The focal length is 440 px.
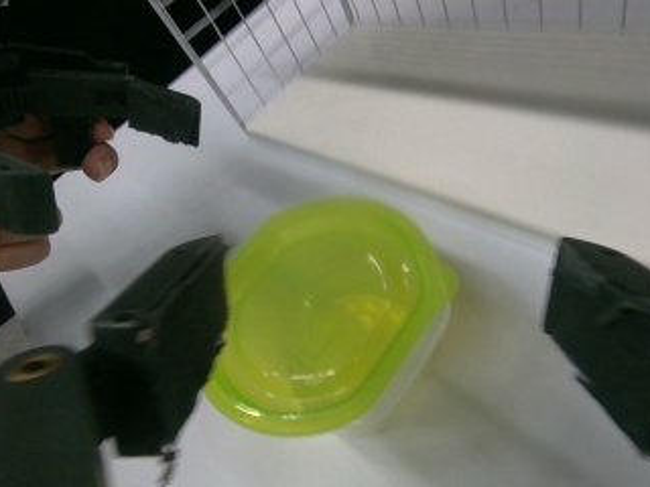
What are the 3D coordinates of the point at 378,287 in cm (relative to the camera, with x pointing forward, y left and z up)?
(17.3, -2.1, -1.7)

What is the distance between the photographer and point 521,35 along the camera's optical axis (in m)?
0.301

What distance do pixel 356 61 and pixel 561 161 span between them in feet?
0.689

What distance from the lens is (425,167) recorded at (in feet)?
0.861

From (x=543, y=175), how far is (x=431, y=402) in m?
0.127

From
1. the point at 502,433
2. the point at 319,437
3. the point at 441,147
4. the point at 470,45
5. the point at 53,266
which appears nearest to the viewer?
the point at 502,433

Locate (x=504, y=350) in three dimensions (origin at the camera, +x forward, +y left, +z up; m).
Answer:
(0.192, -0.080, -0.047)

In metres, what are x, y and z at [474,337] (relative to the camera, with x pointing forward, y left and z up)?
(0.202, -0.069, -0.044)

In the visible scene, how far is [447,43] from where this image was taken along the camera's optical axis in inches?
13.09

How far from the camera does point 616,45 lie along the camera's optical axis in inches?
10.09

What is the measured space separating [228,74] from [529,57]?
1.101 ft

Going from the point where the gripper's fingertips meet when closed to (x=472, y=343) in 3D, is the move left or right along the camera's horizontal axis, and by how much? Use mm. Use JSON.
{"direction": "right", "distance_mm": 54}

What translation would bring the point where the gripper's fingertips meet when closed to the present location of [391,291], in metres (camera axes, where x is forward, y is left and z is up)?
(0.057, -0.012, -0.012)

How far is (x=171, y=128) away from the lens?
0.758ft

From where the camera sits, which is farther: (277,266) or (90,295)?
(90,295)

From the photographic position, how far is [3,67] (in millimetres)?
207

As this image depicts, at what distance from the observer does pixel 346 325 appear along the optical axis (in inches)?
6.67

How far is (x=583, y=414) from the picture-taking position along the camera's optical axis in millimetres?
165

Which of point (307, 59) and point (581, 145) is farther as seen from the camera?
point (307, 59)

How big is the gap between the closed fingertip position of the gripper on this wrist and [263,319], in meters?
0.088

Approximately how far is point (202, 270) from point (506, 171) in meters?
0.198

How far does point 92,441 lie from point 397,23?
40.5 centimetres

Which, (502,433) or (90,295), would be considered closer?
(502,433)

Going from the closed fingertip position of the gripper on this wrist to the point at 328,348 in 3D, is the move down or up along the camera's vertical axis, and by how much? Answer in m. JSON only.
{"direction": "down", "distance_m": 0.033}

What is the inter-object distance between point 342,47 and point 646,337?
0.387 meters

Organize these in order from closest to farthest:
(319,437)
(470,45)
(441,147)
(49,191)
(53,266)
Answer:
(49,191)
(319,437)
(441,147)
(470,45)
(53,266)

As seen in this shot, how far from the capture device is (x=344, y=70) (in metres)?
0.374
